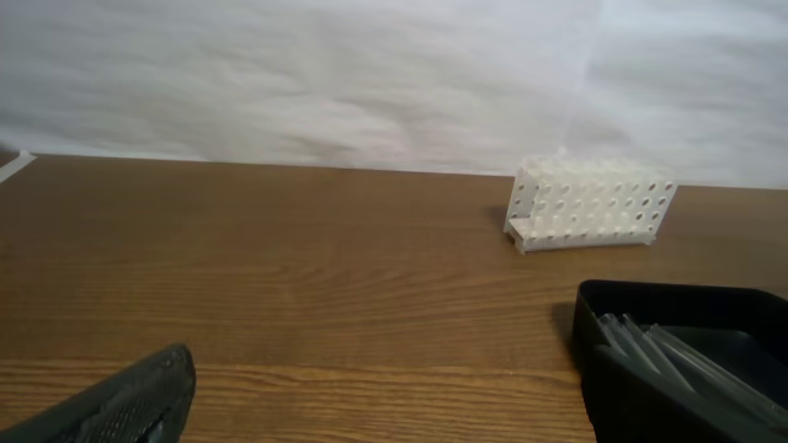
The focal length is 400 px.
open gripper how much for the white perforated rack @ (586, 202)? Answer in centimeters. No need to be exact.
10

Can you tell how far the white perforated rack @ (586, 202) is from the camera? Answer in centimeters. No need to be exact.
44

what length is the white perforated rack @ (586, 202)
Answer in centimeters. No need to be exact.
18

